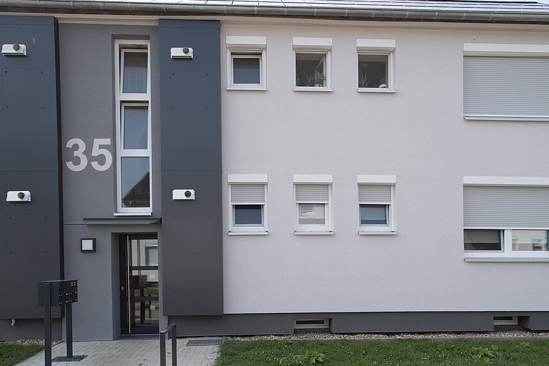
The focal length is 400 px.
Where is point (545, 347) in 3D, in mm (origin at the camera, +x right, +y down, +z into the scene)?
(4803, 2911, 6896)

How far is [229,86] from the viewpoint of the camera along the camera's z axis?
8.19 m

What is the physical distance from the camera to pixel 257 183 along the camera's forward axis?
8108 millimetres

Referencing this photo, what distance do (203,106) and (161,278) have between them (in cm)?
347

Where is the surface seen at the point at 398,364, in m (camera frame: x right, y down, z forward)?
(1.90, 2.78, 6.05)

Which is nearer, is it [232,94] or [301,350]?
[301,350]

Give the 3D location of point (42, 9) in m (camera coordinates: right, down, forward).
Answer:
(-4.42, -3.32, 7.87)

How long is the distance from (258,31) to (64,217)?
534 cm

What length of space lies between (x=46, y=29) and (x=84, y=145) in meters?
2.32

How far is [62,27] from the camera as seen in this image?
8151mm

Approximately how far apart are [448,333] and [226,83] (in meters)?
6.81

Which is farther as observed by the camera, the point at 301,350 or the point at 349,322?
the point at 349,322

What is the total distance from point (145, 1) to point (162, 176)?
3473 millimetres

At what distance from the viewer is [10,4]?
7.72 meters

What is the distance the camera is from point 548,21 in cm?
799

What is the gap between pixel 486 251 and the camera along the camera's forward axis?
8.20m

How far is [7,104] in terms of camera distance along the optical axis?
789 centimetres

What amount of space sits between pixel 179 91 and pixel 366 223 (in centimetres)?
462

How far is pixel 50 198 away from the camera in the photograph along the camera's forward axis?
7.85 meters

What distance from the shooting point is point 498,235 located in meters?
8.26
